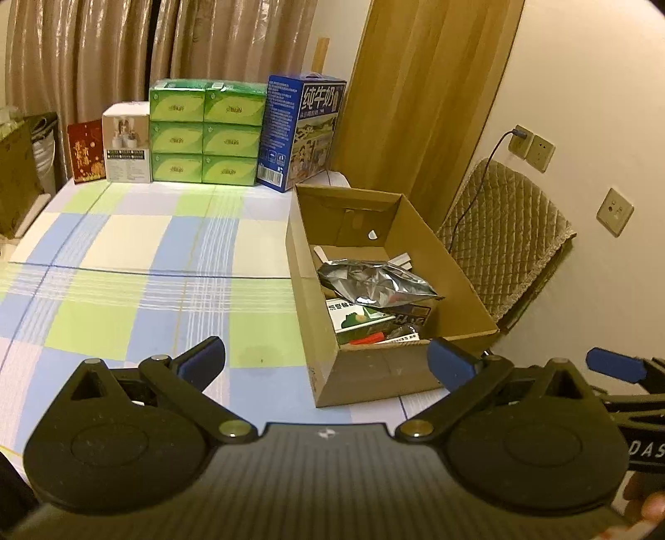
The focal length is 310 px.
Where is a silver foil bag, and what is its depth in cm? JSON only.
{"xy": [374, 285], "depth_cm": 41.3}
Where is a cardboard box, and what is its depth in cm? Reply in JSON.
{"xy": [374, 374], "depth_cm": 31.8}
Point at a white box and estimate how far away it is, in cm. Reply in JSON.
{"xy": [127, 143], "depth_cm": 57.5}
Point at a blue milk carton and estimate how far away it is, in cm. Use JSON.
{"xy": [301, 129], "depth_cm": 66.1}
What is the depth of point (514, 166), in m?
0.791
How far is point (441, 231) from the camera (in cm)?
101.8
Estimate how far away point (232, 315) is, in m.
0.438
